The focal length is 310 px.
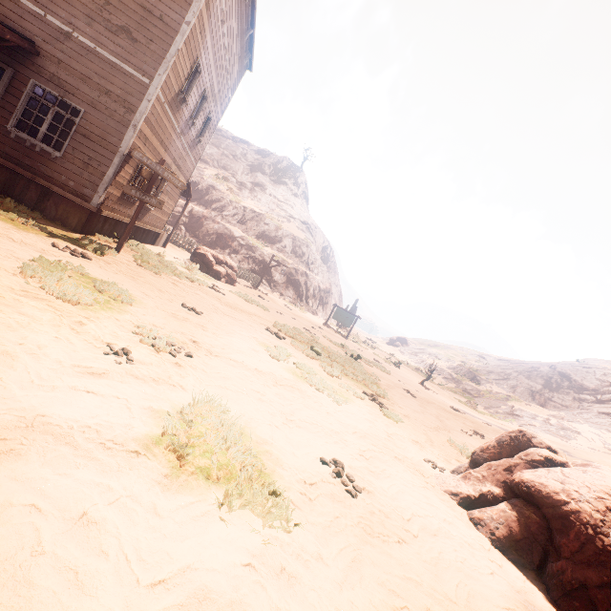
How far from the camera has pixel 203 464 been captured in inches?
111

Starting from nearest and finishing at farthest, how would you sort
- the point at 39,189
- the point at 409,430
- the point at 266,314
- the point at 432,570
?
the point at 432,570 < the point at 409,430 < the point at 39,189 < the point at 266,314

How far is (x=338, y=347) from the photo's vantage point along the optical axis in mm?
16703

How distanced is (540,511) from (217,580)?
4.83 metres

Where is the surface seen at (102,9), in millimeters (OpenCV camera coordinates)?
(-5660, -8270, 8523)

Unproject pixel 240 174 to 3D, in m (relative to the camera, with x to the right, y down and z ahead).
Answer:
(-9.92, -19.91, 46.34)

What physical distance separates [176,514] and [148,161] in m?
9.89

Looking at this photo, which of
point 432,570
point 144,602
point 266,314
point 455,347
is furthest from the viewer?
point 455,347

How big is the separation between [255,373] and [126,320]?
2.44 metres

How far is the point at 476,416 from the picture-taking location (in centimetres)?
1806

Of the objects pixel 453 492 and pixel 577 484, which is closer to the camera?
pixel 577 484

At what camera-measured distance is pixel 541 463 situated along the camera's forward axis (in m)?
5.16

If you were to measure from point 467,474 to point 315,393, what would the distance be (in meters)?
3.20

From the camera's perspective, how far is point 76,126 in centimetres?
879

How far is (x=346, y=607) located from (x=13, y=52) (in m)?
13.6

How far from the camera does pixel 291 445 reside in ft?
13.4

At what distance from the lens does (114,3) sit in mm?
8547

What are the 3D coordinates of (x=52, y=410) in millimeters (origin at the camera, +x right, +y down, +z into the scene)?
(-2089, 861, 2518)

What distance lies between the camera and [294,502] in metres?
3.01

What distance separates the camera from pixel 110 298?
18.8 ft

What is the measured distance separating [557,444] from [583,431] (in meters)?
6.72

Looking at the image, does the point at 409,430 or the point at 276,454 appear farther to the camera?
the point at 409,430

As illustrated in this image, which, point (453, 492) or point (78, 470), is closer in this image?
point (78, 470)
